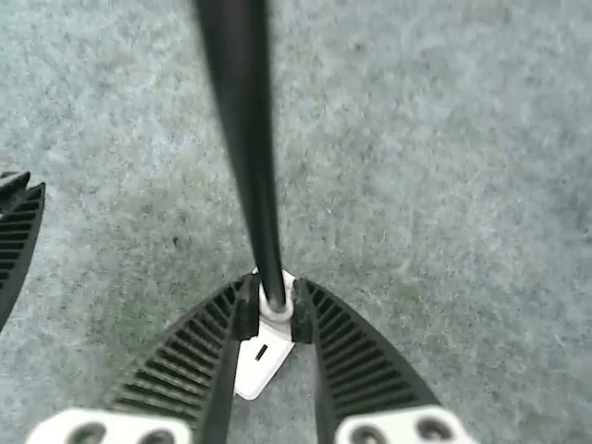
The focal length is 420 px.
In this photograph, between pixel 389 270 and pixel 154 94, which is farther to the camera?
pixel 154 94

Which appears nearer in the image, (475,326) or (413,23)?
(475,326)

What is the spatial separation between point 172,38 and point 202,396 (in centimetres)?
18.2

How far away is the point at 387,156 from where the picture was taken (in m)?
0.189

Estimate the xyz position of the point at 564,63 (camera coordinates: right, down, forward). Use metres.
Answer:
(0.118, -0.072, 0.190)

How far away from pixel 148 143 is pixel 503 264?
169 mm

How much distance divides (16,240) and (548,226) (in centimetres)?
19.9

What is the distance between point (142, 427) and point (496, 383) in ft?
0.482

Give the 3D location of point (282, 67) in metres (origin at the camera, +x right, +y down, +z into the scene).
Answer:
(-0.011, -0.074, 0.200)

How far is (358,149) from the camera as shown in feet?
0.624

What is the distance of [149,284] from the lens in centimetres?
18.8

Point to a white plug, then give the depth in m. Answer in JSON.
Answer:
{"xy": [262, 362], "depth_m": 0.159}

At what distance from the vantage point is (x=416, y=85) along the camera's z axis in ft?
0.634

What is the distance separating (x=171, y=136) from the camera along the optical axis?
0.651 ft

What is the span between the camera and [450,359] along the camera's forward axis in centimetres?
17.3

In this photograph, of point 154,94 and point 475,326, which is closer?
point 475,326

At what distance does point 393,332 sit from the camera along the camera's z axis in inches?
6.94

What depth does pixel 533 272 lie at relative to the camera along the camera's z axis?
17.6 centimetres
